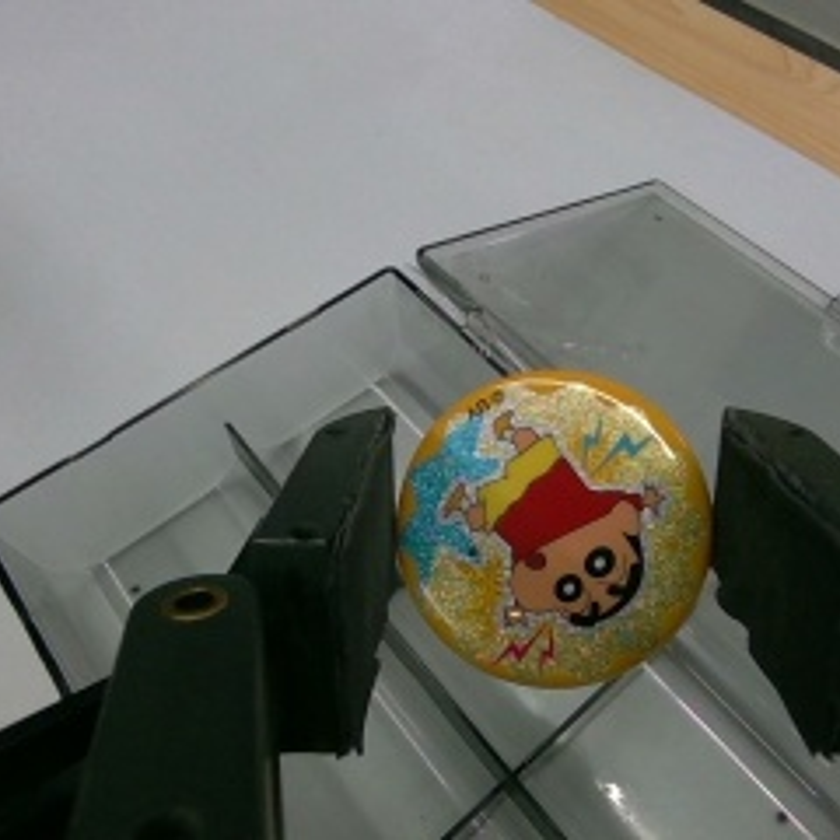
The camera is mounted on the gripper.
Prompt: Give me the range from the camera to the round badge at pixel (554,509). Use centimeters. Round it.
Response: Close to 9 centimeters.

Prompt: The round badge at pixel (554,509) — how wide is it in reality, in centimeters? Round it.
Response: Looks like 4 centimeters.

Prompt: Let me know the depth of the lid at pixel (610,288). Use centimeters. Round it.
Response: I'd say 25 centimeters.

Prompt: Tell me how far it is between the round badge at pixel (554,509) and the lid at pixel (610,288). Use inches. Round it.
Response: Roughly 7 inches.

